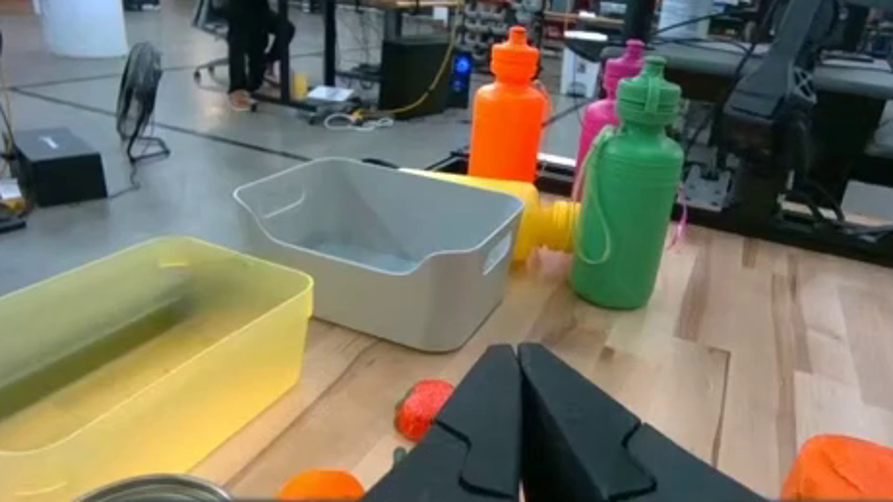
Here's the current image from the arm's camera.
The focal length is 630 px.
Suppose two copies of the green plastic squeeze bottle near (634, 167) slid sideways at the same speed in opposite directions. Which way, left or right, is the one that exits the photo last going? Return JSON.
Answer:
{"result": "left"}
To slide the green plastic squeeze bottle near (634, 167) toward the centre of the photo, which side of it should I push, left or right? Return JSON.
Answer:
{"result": "right"}
